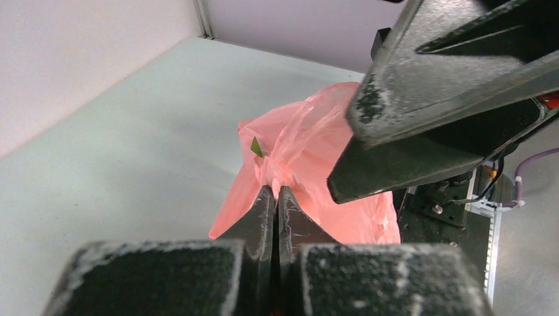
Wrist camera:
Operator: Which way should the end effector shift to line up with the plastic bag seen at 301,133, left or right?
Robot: Right.
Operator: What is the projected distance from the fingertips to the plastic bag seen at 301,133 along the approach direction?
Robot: 1.6 in.
